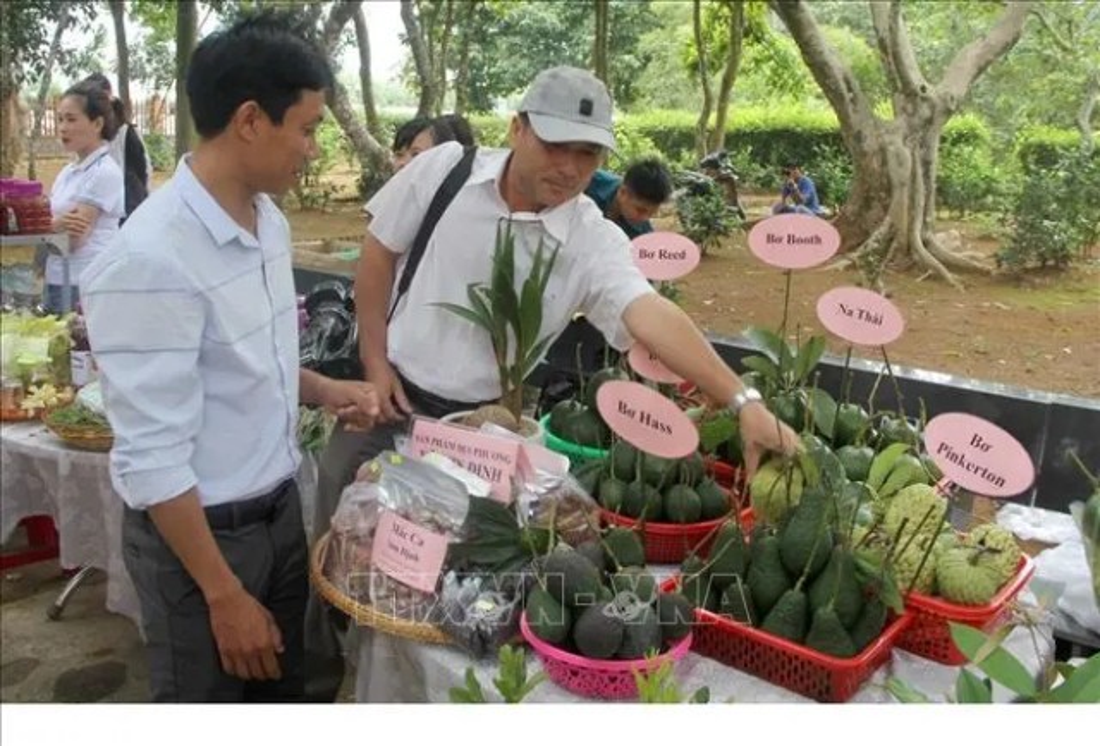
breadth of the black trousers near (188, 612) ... 1 ft
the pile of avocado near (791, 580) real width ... 1 ft
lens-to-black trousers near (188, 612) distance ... 9 ft
